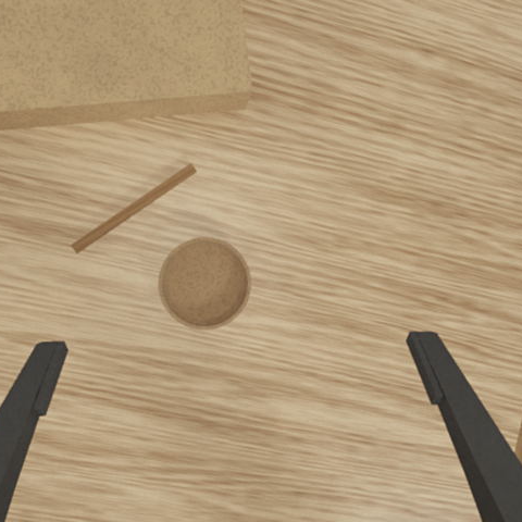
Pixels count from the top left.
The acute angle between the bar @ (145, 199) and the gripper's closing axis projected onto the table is 34 degrees.
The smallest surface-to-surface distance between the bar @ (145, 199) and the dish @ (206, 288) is 4.3 centimeters.
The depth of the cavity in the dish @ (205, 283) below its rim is 1.1 centimeters.
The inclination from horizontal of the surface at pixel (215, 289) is 0 degrees.
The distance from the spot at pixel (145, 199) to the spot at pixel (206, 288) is 9.0 centimeters.
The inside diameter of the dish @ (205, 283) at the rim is 7.1 centimeters.
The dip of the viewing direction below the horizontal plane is 80 degrees.
